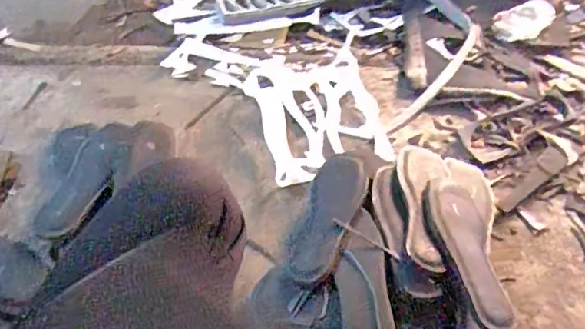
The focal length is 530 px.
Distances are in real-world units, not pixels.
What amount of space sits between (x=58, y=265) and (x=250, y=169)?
34.5 cm

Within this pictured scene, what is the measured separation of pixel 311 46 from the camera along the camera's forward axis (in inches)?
47.13

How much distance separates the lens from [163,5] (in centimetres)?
126.6

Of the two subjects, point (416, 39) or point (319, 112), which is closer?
point (319, 112)

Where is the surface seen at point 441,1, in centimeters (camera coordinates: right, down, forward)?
(36.9, -40.2, 130.0)

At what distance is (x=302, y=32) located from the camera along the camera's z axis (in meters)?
1.228

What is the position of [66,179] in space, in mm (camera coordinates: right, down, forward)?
(-366, 24, 850)

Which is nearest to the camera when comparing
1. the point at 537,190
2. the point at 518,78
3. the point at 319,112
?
the point at 537,190

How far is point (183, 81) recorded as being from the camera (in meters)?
1.051

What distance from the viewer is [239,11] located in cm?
125.1

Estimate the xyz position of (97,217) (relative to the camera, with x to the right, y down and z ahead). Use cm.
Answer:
(-30.9, 8.3, 83.0)

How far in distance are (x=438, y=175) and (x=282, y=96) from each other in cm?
35.8

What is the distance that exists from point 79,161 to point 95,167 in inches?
1.04

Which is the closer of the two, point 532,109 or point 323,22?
point 532,109

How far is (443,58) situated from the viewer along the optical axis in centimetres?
116.8

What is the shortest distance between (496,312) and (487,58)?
683mm

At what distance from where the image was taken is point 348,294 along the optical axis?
72.2 cm

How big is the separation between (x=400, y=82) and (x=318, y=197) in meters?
0.394

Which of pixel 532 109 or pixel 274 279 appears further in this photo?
pixel 532 109

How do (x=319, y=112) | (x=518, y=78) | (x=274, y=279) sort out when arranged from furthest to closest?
(x=518, y=78) > (x=319, y=112) > (x=274, y=279)

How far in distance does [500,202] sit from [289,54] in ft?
1.816

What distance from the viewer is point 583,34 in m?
1.272

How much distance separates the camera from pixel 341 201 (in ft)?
2.639
